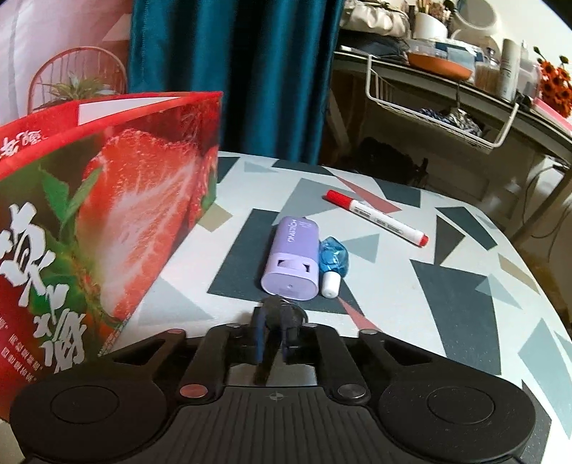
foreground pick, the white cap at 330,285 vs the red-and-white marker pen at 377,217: The white cap.
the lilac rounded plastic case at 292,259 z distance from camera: 21 cm.
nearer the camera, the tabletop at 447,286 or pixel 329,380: Pixel 329,380.
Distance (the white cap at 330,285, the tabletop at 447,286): 14 cm.
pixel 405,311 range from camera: 21 cm.
